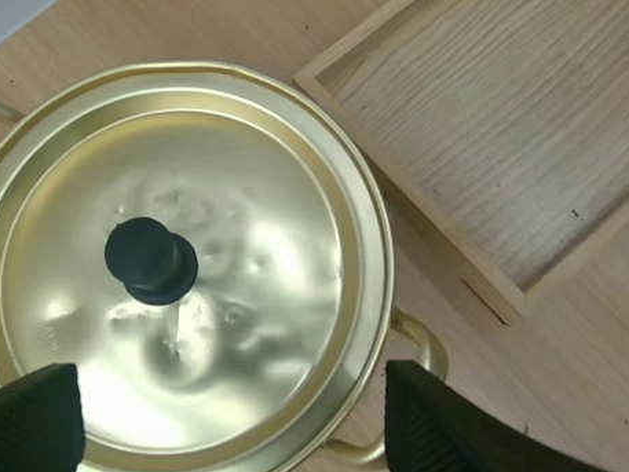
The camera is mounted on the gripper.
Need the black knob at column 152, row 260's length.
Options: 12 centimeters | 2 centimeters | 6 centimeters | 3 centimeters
3 centimeters

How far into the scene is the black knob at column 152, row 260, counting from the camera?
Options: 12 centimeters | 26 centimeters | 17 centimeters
17 centimeters

